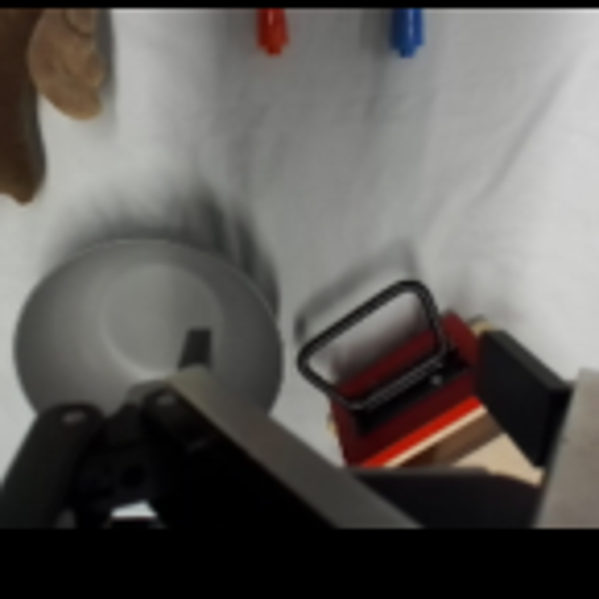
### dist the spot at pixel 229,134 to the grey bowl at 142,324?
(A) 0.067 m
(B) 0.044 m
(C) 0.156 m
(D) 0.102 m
C

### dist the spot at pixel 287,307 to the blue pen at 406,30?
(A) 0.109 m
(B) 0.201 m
B

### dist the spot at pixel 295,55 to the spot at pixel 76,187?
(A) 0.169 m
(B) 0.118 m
A

